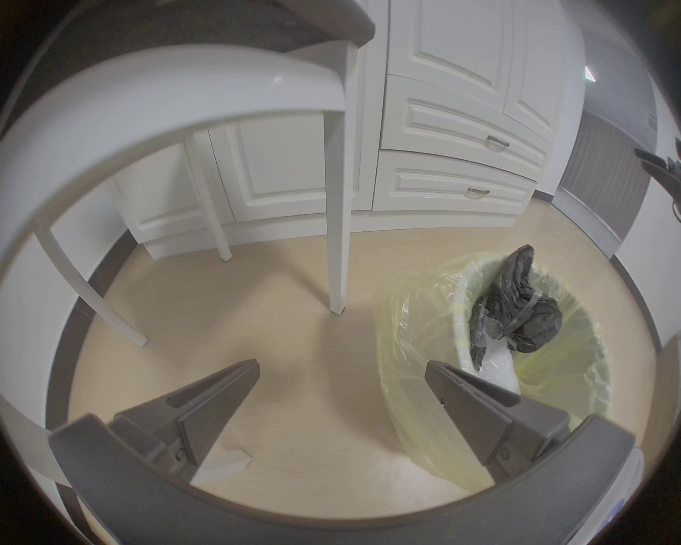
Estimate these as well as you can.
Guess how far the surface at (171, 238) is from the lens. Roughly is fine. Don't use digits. Four hundred sixty millimetres.
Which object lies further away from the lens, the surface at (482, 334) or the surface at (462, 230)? The surface at (462, 230).
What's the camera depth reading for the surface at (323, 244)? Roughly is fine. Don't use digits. Five hundred fifty millimetres.
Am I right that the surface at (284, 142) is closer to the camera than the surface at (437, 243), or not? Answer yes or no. Yes.
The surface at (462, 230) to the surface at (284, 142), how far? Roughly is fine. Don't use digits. Six hundred eighty-five millimetres.
